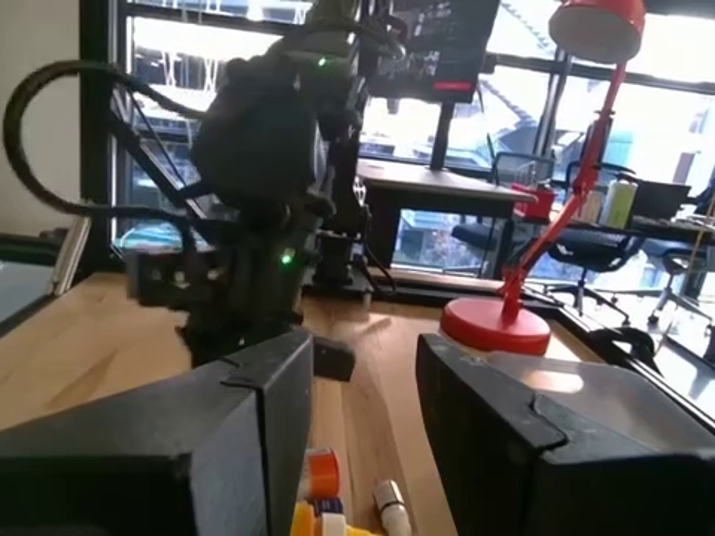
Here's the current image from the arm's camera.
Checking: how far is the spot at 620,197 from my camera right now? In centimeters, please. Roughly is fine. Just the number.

241

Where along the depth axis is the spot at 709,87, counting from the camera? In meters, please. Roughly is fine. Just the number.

3.63

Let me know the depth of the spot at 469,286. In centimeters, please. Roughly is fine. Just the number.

84

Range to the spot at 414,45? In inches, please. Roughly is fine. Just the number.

51

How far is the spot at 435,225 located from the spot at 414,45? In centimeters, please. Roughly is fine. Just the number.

219

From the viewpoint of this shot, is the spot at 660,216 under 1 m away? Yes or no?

No.

